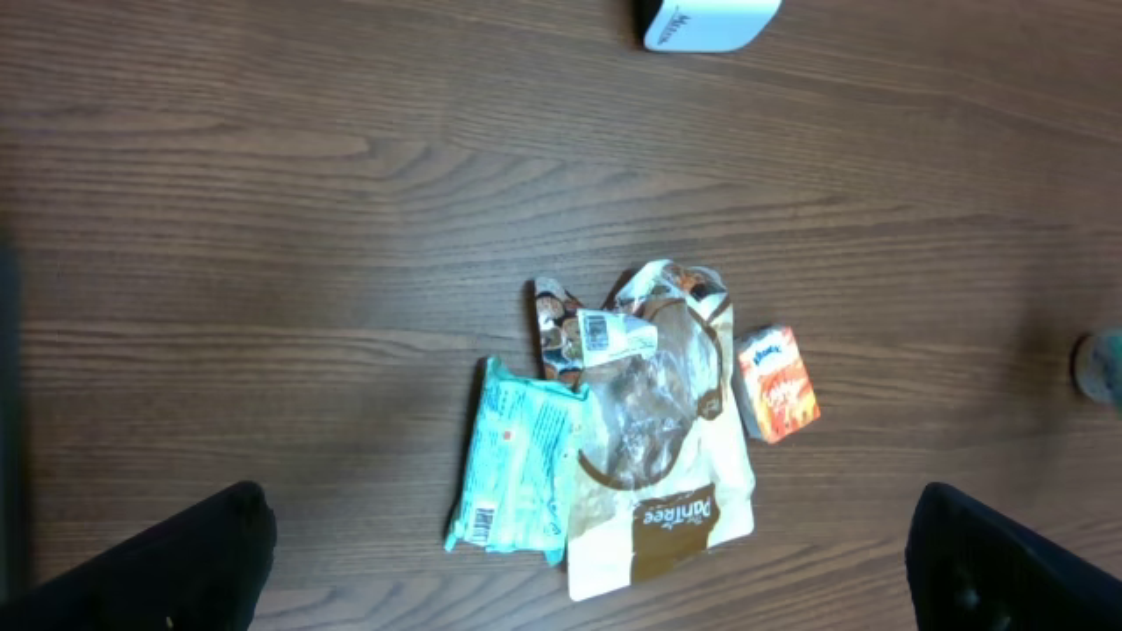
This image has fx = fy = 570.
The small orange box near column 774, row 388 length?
7.7 centimetres
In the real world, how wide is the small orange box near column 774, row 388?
5.5 centimetres
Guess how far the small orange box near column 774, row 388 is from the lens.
41.2 centimetres
